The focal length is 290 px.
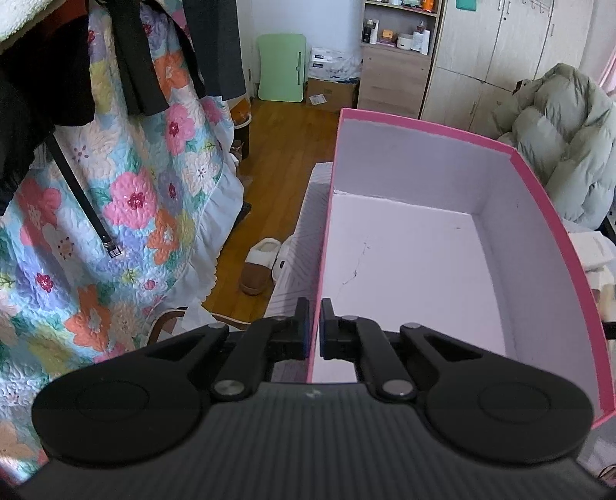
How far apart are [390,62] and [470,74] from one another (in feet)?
1.822

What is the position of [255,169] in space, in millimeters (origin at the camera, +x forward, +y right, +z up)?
(1563, -308, 383)

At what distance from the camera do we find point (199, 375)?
0.068m

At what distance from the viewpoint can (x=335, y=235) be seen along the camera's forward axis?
0.964 ft

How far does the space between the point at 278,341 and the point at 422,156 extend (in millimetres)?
262

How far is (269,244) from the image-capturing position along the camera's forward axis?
118.3 cm

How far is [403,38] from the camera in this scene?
148.5 centimetres

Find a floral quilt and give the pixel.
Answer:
[127, 200]

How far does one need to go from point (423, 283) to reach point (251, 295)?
0.888 m

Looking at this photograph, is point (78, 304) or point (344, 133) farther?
point (78, 304)

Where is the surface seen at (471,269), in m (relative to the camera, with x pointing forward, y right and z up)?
(0.278, 0.176, -0.034)

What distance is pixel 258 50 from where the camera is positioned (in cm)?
192.3

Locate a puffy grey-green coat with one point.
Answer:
[566, 146]

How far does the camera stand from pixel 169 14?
1.807 feet

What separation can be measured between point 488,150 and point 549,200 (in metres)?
0.092

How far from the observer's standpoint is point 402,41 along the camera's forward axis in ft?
4.920

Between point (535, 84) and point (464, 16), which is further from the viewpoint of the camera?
point (464, 16)

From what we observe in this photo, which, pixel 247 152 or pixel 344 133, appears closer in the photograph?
pixel 344 133

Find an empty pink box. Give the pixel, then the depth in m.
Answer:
(536,187), 0.220 m

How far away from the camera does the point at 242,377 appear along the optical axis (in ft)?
0.205
